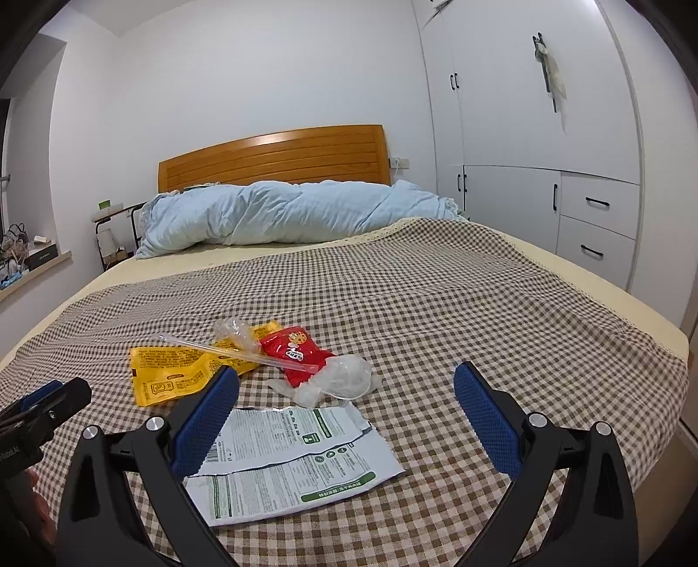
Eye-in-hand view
Has the checked bed cover near <436, 305> got more than 9 in of space between it and the camera? Yes or no?
yes
The spot at <358, 150> and the checked bed cover near <436, 305>: distance? Answer in a sentence.
Measured in 3D, the distance from the spot at <358, 150> to the checked bed cover near <436, 305> is 68.0 in.
Please report the distance between the lens and the spot at <526, 419>. Answer in a sentence.
The distance between the lens and the spot at <526, 419> is 2.5 in.
the spot at <432, 363> vs the spot at <358, 150>, which is further away
Answer in a sentence.
From the camera's viewpoint, the farther of the spot at <432, 363> and the spot at <358, 150> is the spot at <358, 150>.
Give me the depth of the spot at <433, 445>. Answer in a sentence.
The distance from the camera to the spot at <433, 445> is 7.6 in.
Say the depth of the spot at <185, 111>. Answer in a sentence.
Relative to the camera, the spot at <185, 111> sits at a depth of 57.3 in.
Tell me how far into the scene the spot at <349, 239> sits, measured from the camera. Tell me briefly.
The scene depth at the spot at <349, 239> is 32.2 in.
